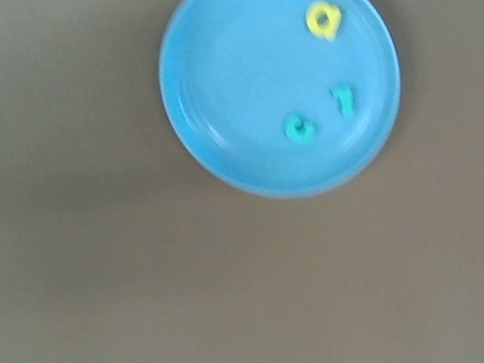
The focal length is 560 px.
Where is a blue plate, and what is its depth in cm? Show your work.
Location: (281, 75)
Edges: (160, 77), (398, 77)
Size in the image = 398 − 160 = 238 px
Real size ≈ 19.5 cm
Depth = focal length × real size ÷ size in the image = 560 × 19.5 ÷ 238 = 45.9 cm
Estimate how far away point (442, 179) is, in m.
0.512
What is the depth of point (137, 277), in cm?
58.4
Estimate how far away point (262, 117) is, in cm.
49.3
